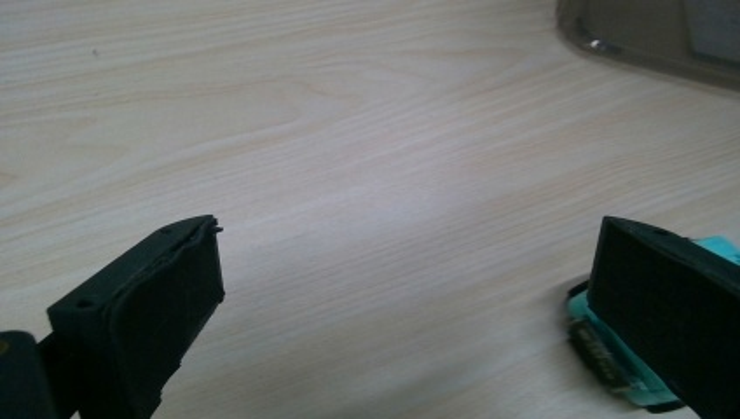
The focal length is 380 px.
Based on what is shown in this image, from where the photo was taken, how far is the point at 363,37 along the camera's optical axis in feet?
0.658

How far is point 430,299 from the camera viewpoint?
0.441 ft

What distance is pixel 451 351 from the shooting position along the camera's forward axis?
12.6 cm

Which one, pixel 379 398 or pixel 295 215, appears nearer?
pixel 379 398

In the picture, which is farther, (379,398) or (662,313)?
(379,398)

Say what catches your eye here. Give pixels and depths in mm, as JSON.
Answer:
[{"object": "toy car", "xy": [611, 348], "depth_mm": 117}]

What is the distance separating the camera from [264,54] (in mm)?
190

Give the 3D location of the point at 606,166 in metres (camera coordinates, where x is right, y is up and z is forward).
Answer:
(0.107, 0.019, 0.168)

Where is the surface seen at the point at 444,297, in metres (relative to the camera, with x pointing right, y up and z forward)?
(0.027, -0.032, 0.135)

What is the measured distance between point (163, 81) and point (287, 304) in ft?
0.414

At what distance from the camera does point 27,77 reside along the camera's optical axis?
17.6 centimetres

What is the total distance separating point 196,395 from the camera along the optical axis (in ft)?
0.383

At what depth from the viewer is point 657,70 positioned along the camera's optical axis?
201mm

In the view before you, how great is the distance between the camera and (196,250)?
0.077 meters

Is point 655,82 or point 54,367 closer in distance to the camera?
point 54,367

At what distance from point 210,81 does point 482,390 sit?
0.175m

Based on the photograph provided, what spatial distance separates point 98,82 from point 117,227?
0.081 metres

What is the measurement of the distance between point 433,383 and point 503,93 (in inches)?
5.45
